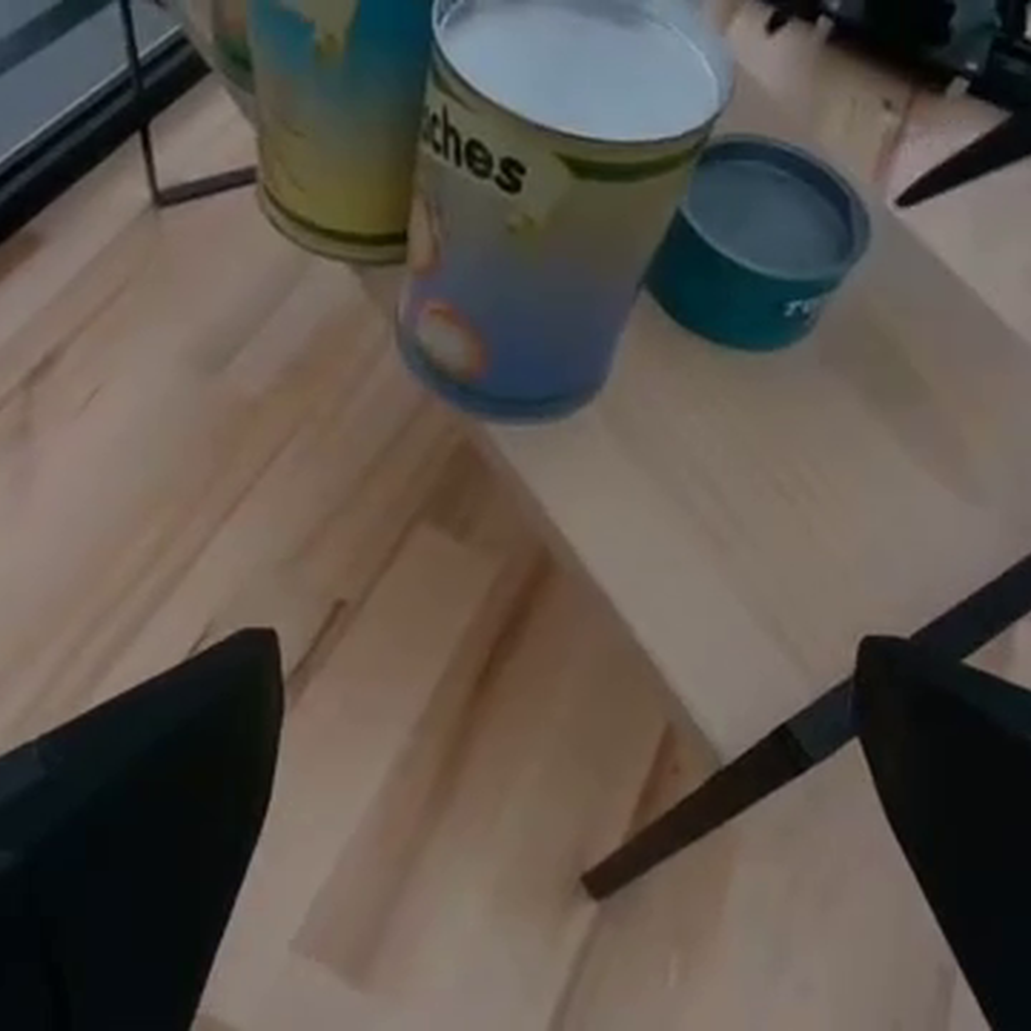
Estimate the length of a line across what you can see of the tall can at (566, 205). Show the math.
Real size ≈ 6.2 cm
Endpoints: (415, 187), (671, 219)
Apparent size = √((671 - 415)² + (219 - 187)²) = 258 px
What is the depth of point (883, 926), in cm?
36.4
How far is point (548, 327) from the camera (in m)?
0.235
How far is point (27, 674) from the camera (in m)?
0.351
